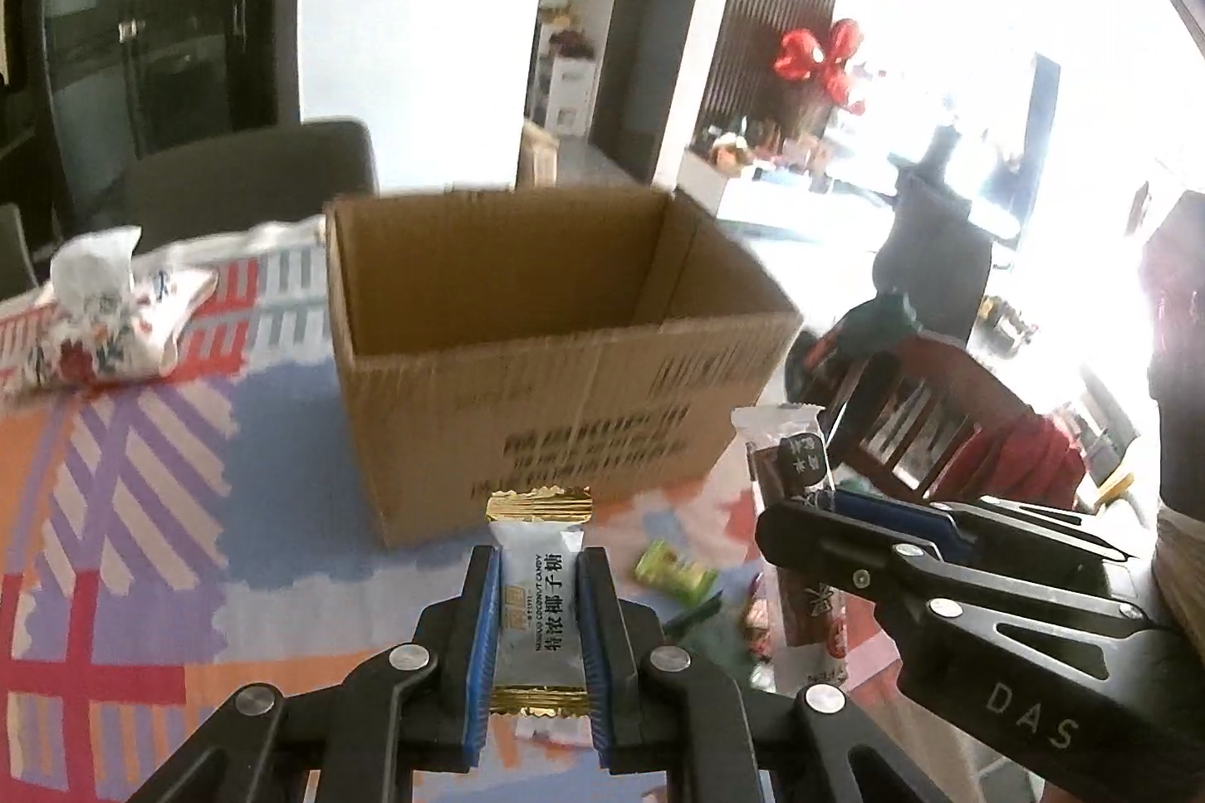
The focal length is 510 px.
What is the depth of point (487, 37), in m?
0.99
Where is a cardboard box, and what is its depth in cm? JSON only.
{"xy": [509, 391], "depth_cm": 20.6}
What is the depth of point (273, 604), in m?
0.25
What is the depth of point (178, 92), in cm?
87.1
